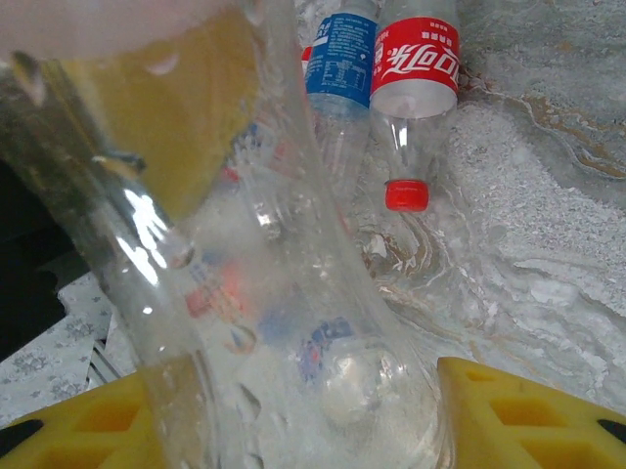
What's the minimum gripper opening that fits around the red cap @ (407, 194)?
roughly 30 millimetres
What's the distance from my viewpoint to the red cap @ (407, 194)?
roughly 263 millimetres
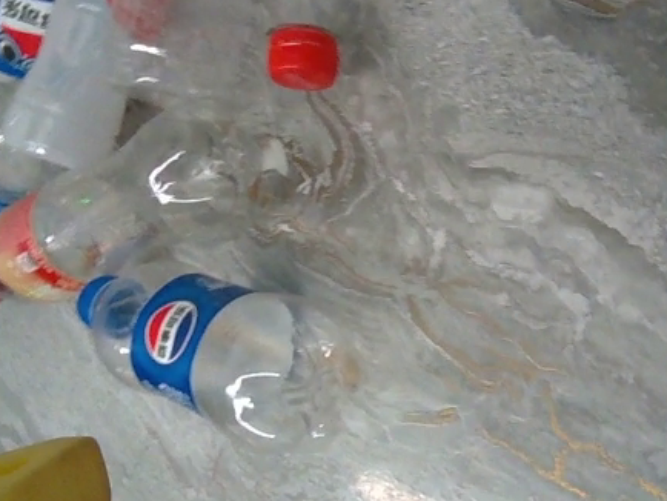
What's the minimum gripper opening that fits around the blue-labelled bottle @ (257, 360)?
roughly 51 millimetres
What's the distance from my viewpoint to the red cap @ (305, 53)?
roughly 243 millimetres
